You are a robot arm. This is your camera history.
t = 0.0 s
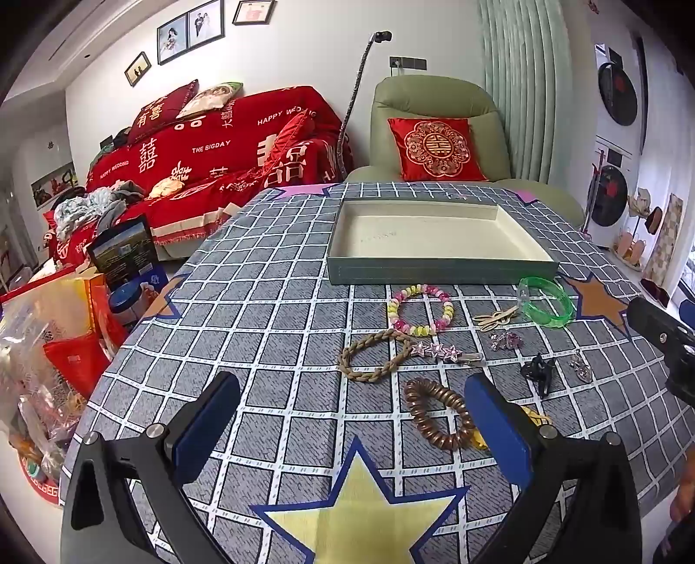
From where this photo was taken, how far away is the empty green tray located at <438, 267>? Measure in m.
roughly 0.274 m
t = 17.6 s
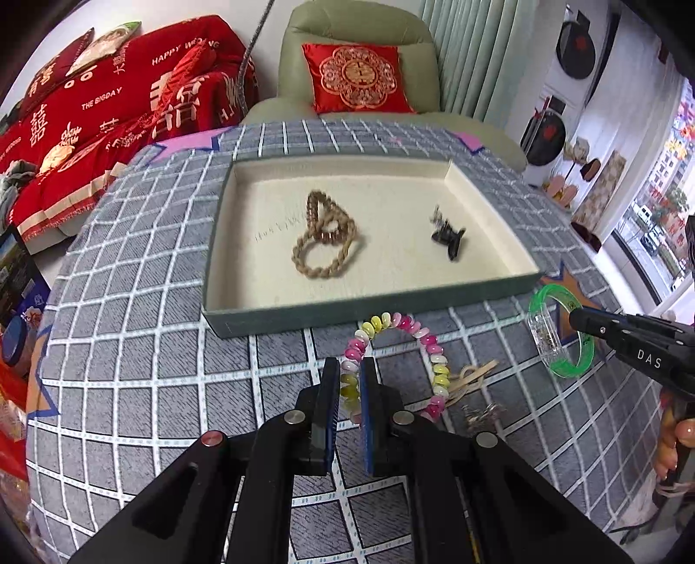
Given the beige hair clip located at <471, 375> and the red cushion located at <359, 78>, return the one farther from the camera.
the red cushion
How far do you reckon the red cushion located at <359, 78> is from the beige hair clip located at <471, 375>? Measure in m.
roughly 1.075 m
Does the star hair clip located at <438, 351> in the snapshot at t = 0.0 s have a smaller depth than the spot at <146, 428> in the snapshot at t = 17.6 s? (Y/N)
N
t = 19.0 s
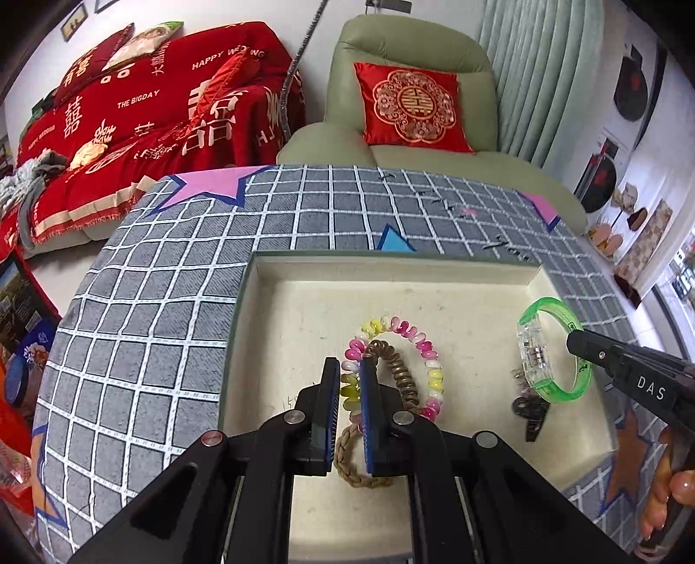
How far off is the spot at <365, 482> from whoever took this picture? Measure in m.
roughly 0.130 m
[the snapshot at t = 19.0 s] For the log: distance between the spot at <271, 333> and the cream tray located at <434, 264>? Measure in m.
roughly 0.147 m
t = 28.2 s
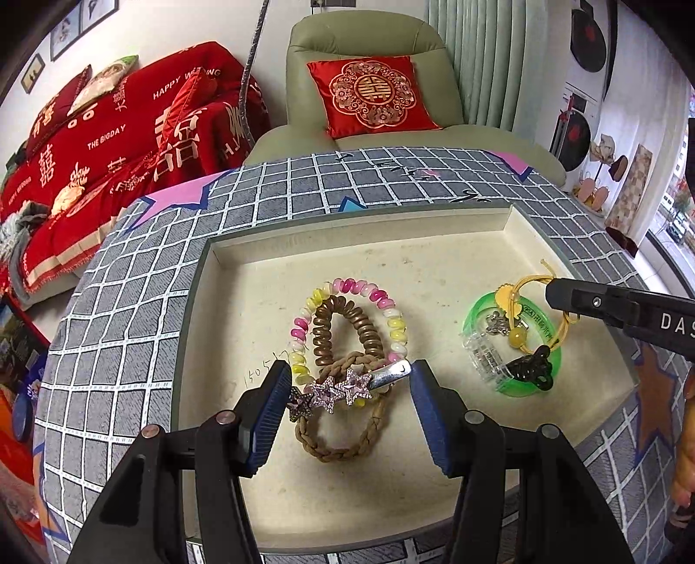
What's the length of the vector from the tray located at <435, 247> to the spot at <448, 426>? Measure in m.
roughly 0.179 m
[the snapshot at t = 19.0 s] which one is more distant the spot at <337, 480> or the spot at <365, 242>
the spot at <365, 242>
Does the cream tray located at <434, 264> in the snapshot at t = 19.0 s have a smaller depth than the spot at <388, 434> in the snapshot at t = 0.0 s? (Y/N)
N
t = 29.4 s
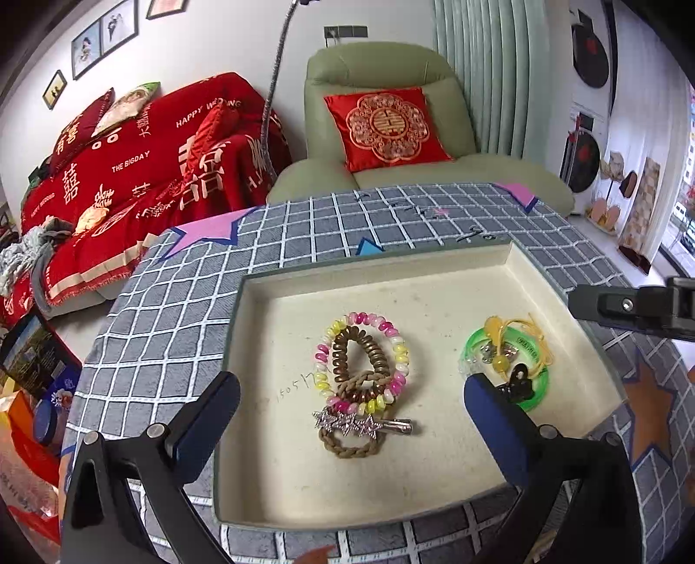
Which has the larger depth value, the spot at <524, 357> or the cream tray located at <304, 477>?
the spot at <524, 357>
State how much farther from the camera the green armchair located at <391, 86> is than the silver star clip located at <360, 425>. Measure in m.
roughly 0.745 m
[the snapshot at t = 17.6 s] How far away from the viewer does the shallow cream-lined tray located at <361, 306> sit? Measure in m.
roughly 0.174 m
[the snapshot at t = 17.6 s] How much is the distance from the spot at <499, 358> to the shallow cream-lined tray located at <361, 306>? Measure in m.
roughly 0.122 m
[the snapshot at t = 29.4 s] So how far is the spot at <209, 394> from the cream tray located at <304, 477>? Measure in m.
roughly 0.100 m
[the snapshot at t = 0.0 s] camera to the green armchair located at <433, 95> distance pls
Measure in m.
roughly 1.082 m
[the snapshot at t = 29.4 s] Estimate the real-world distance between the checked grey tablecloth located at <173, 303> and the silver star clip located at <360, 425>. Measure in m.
roughly 0.259 m
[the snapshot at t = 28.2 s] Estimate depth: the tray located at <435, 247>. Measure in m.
roughly 0.225 m
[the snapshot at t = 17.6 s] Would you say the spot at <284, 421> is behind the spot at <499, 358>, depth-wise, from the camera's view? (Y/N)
N
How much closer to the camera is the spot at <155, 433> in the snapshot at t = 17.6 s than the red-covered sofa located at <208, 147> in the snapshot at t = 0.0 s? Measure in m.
1.277 m
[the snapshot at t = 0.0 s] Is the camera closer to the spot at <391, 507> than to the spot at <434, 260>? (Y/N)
Y
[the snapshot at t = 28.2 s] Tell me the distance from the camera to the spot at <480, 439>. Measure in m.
roughly 0.064 m
